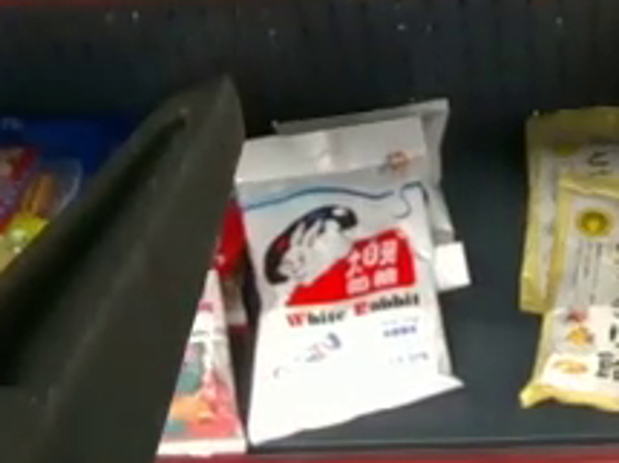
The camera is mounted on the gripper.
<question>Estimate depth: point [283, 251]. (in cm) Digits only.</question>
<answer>66.3</answer>
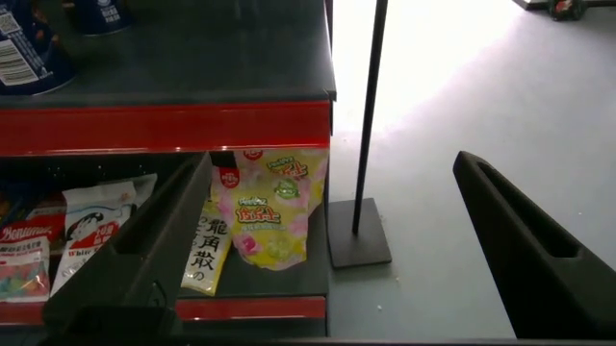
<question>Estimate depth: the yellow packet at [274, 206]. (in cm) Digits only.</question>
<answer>50.6</answer>
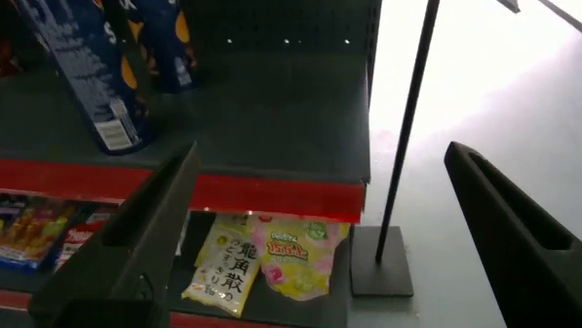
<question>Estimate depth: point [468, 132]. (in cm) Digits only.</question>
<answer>162.4</answer>
